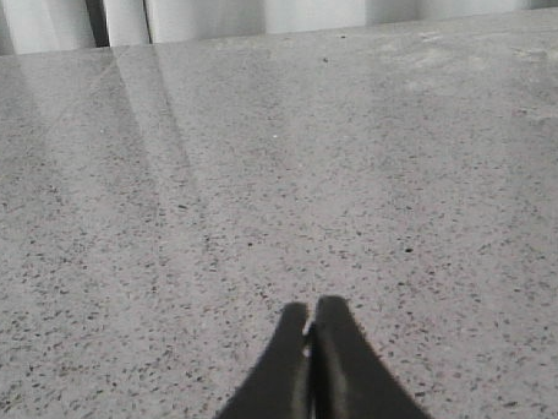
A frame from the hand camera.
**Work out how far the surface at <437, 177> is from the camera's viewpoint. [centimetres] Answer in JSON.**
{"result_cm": 32.6}

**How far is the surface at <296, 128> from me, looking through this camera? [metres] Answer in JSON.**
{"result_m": 0.407}

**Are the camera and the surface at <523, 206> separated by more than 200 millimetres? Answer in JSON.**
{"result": true}

